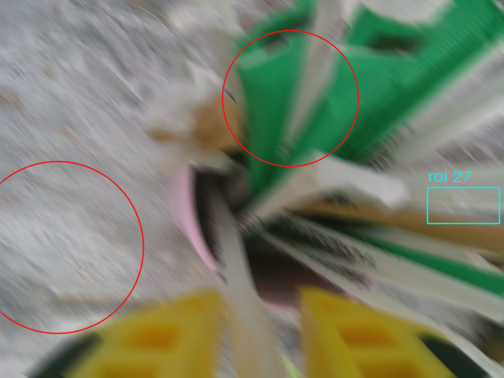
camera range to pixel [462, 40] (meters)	0.078
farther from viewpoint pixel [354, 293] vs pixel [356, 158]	pixel [356, 158]
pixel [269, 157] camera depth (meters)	0.095
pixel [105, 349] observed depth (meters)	0.058
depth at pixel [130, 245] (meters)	0.248
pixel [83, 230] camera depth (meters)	0.238
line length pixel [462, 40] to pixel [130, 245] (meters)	0.244
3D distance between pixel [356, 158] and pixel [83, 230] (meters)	0.209
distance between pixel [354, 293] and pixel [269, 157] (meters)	0.067
